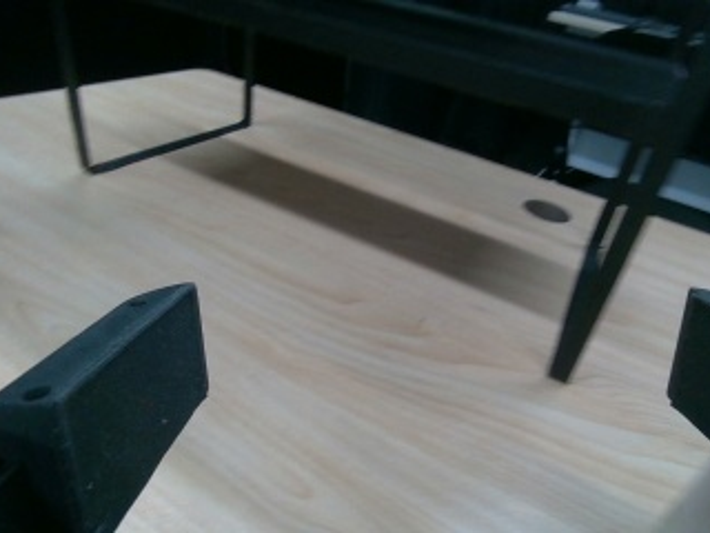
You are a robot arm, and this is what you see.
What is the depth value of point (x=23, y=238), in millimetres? 293 millimeters
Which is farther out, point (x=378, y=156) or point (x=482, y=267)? point (x=378, y=156)
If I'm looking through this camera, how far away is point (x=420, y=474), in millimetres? 192 millimeters
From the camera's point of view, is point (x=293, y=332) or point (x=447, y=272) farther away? point (x=447, y=272)
